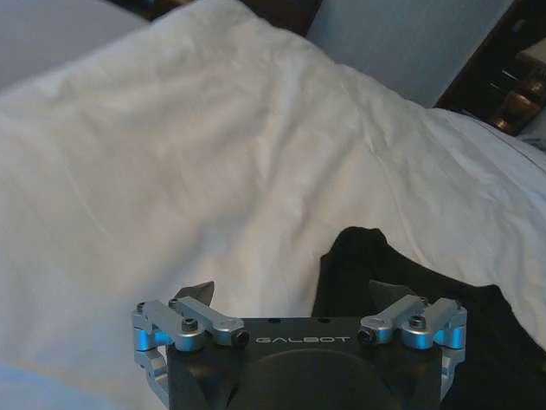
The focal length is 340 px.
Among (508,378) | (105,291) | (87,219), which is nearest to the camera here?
(105,291)

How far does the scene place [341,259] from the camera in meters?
0.313

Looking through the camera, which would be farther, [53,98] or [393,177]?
[393,177]

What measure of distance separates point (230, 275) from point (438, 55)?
3.646m

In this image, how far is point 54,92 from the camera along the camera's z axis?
32.4 cm

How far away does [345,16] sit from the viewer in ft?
9.969

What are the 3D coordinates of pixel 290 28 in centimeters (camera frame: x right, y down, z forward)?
(13.2, -135.0, 261.7)

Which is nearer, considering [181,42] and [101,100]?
[101,100]

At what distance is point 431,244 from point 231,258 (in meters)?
0.307

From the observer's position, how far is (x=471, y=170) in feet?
2.962

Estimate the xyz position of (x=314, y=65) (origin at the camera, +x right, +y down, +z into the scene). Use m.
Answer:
(0.122, -0.408, 1.004)

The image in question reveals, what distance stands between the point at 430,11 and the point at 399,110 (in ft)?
8.383

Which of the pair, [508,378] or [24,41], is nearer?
[508,378]

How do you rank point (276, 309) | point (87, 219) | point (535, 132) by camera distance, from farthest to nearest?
point (535, 132) → point (276, 309) → point (87, 219)

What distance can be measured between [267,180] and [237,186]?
5.6cm

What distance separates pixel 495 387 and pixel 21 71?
0.899 metres

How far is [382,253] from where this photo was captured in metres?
0.362

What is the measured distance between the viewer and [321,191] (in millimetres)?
443

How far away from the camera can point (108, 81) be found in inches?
15.21

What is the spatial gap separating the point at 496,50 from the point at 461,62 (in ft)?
0.959

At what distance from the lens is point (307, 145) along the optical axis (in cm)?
53.9

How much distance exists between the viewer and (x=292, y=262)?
12.35 inches

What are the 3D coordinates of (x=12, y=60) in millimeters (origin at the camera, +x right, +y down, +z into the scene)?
(-530, -294, 696)
